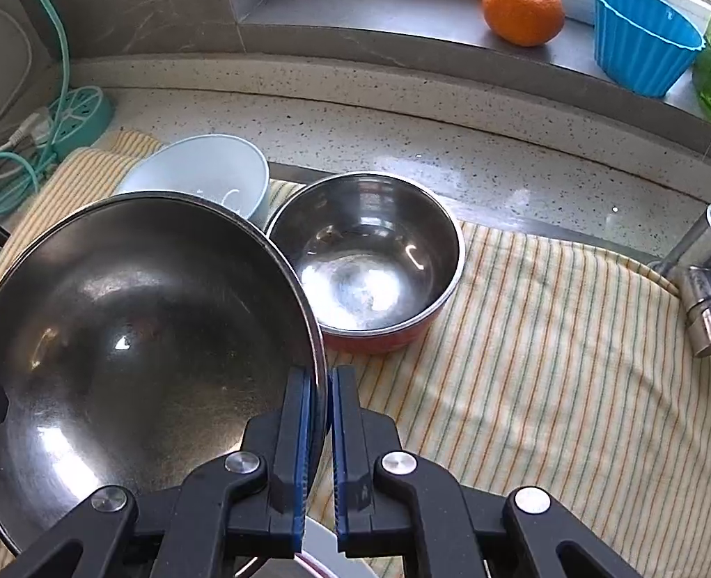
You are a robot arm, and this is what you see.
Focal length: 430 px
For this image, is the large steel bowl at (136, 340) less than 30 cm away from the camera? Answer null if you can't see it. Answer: Yes
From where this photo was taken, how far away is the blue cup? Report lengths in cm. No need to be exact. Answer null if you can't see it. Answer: 24
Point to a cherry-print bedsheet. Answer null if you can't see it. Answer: null
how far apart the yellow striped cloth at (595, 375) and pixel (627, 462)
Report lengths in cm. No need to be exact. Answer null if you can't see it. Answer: 6
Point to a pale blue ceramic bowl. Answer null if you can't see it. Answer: (198, 180)
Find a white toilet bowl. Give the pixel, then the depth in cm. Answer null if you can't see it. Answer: null
